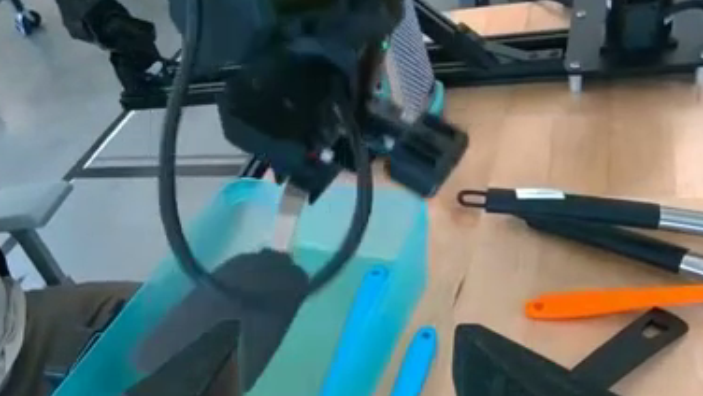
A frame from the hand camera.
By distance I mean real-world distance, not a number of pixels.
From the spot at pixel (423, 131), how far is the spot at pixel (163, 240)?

around 178.5 centimeters

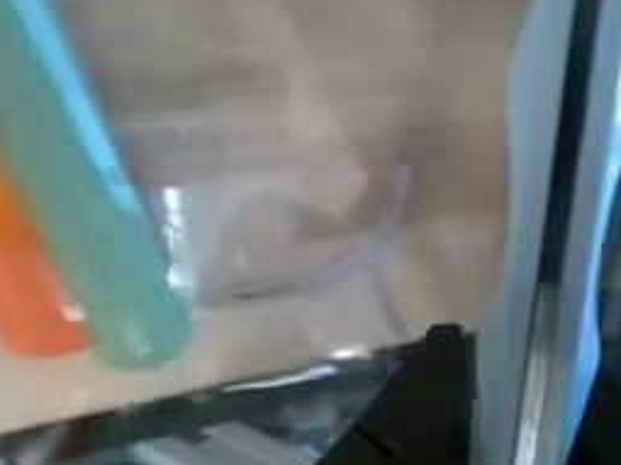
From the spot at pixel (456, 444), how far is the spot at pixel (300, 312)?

around 12.6 centimeters

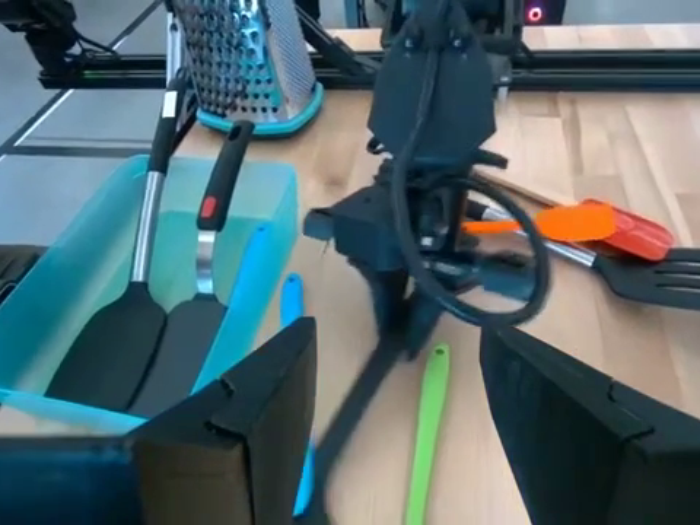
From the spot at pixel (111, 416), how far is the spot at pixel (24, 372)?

around 13.7 centimeters

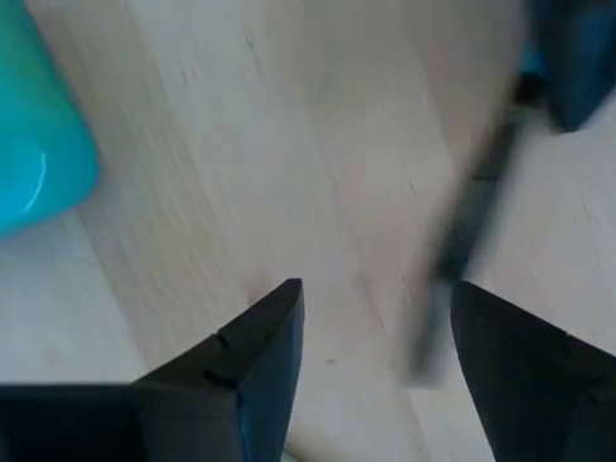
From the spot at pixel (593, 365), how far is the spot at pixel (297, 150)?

around 12.1 centimeters

